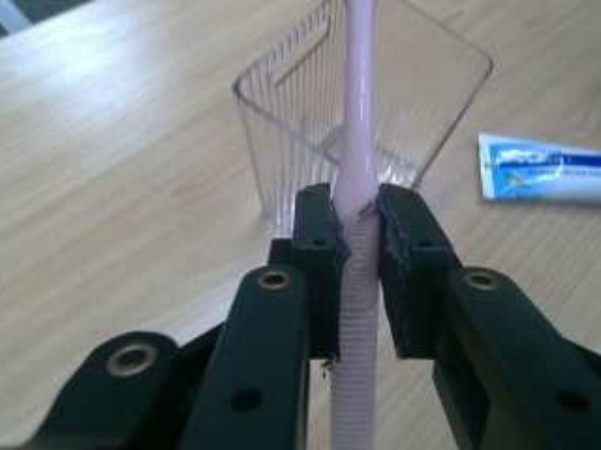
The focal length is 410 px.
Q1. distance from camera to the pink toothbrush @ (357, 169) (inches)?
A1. 3.8 in.

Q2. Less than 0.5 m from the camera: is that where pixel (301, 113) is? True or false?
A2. True.

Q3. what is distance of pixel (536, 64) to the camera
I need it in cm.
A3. 35.8 cm.

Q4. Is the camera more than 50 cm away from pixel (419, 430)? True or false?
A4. False.

